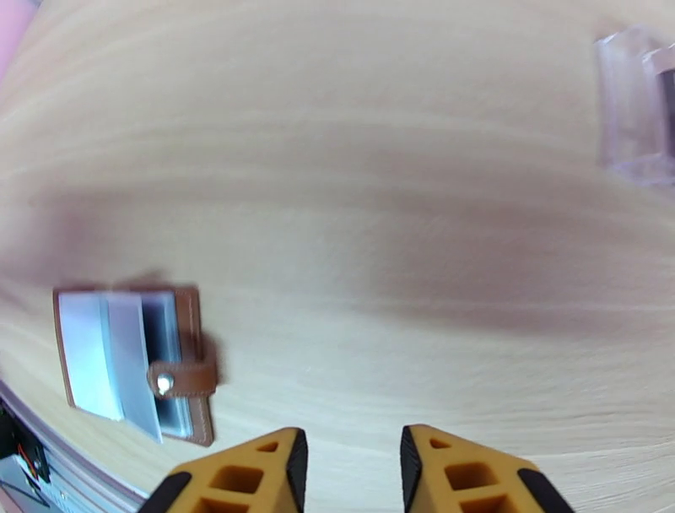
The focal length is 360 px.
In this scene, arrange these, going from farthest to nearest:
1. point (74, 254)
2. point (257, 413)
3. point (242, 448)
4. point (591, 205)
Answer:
point (74, 254) > point (257, 413) > point (591, 205) > point (242, 448)

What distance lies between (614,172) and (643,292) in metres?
0.08

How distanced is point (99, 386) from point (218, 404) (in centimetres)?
10.8

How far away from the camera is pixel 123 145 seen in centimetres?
21.4

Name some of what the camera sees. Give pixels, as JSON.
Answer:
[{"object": "clear box", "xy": [633, 110]}]

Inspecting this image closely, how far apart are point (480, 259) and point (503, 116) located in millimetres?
84

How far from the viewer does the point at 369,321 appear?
0.607 feet

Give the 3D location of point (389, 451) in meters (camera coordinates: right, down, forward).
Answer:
(0.021, 0.106, 0.182)

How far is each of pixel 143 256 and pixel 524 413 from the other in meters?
0.26

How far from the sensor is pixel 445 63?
179 millimetres

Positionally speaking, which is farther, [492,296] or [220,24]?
[220,24]

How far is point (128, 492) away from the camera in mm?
215

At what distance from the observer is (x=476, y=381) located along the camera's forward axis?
17.6cm

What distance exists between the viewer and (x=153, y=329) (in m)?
0.19

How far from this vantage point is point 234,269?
0.20 meters

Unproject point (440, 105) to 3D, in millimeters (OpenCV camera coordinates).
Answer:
(50, -89, 180)

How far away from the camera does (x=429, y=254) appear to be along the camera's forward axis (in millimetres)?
181

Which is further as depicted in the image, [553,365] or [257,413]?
[257,413]
